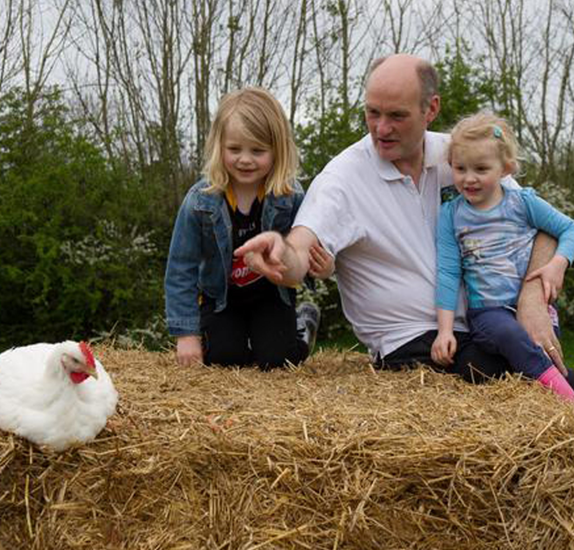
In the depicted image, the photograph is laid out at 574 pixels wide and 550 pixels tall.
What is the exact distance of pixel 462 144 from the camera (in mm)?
3408

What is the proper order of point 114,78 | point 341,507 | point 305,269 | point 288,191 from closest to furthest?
point 341,507, point 305,269, point 288,191, point 114,78

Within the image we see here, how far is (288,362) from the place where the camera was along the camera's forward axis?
3682 mm

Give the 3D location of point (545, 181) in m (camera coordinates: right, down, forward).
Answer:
(2.69, -0.97, 9.48)

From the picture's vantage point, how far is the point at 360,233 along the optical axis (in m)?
3.50

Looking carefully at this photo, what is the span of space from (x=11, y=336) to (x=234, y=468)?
5.27 metres

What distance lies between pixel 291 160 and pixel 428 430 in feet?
5.34

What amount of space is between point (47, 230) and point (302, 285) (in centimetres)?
208

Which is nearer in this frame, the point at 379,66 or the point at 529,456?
the point at 529,456

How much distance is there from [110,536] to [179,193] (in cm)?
672

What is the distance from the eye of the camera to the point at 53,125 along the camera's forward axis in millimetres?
7809

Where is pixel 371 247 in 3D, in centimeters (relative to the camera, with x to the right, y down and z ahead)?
(33, -11, 355)

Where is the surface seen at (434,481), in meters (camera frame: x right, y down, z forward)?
(0.37, 0.52, 2.30)

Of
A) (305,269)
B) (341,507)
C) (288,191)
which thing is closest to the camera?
(341,507)

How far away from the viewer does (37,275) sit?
698 cm

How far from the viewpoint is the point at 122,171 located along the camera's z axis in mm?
8117

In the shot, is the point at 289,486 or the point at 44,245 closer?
the point at 289,486

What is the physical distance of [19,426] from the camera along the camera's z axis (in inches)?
94.4

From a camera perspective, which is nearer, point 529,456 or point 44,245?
point 529,456

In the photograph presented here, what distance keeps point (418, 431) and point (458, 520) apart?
0.26 metres

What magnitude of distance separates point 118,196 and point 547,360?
5.31 meters

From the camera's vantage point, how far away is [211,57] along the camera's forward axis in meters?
9.89

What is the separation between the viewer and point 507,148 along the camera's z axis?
3412 millimetres
